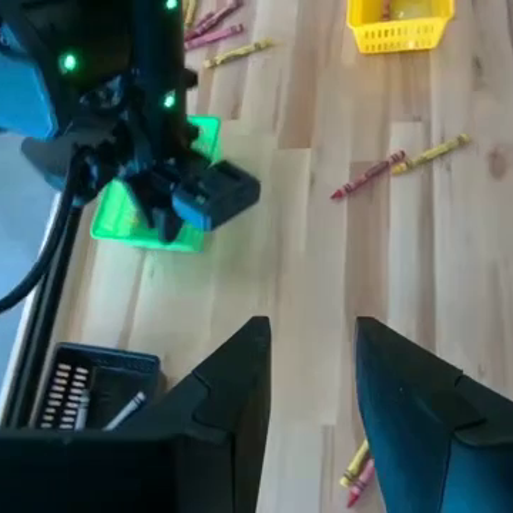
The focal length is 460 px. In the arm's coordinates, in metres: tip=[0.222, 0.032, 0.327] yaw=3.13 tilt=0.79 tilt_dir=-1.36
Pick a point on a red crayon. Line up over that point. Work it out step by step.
Red crayon: at (365, 478)
Where the gripper would land: (374, 429)
Error right in the picture: about -0.011 m
Error up in the picture: about -0.039 m
Picture right, in the arm's axes = (cos(yaw), sin(yaw)) = (cos(3.13), sin(3.13)) = (-1.000, 0.012)
Picture up, in the arm's axes = (-sin(yaw), cos(yaw)) = (-0.012, -1.000)
Move = error right * picture right + error up * picture up = -0.011 * (-1.000, 0.012) + (-0.039) * (-0.012, -1.000) = (0.011, 0.039) m
Goal = tip + move = (0.222, 0.032) + (0.011, 0.039) = (0.233, 0.071) m
Length of the move = sqrt(0.011^2 + 0.039^2) = 0.041 m
Lined up before moving (within 0.02 m)? 0.041 >= 0.02, so no
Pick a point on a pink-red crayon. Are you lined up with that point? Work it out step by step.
Pink-red crayon: at (396, 157)
Where the gripper would land: (374, 429)
Error right in the picture: about 0.050 m
Error up in the picture: about 0.275 m
Picture right, in the arm's axes = (cos(yaw), sin(yaw)) = (cos(3.13), sin(3.13)) = (-1.000, 0.012)
Picture up, in the arm's axes = (-sin(yaw), cos(yaw)) = (-0.012, -1.000)
Move = error right * picture right + error up * picture up = 0.050 * (-1.000, 0.012) + 0.275 * (-0.012, -1.000) = (-0.053, -0.274) m
Goal = tip + move = (0.222, 0.032) + (-0.053, -0.274) = (0.169, -0.242) m
Length of the move = sqrt((-0.053)^2 + (-0.274)^2) = 0.279 m
Lined up (within 0.02 m)? 0.279 >= 0.02, so no
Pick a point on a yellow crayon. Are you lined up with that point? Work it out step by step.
Yellow crayon: at (463, 140)
Where the gripper would land: (374, 429)
Error right in the picture: about 0.121 m
Error up in the picture: about 0.286 m
Picture right, in the arm's axes = (cos(yaw), sin(yaw)) = (cos(3.13), sin(3.13)) = (-1.000, 0.012)
Picture up, in the arm's axes = (-sin(yaw), cos(yaw)) = (-0.012, -1.000)
Move = error right * picture right + error up * picture up = 0.121 * (-1.000, 0.012) + 0.286 * (-0.012, -1.000) = (-0.124, -0.285) m
Goal = tip + move = (0.222, 0.032) + (-0.124, -0.285) = (0.098, -0.253) m
Length of the move = sqrt((-0.124)^2 + (-0.285)^2) = 0.311 m
Lined up (within 0.02 m)? 0.311 >= 0.02, so no
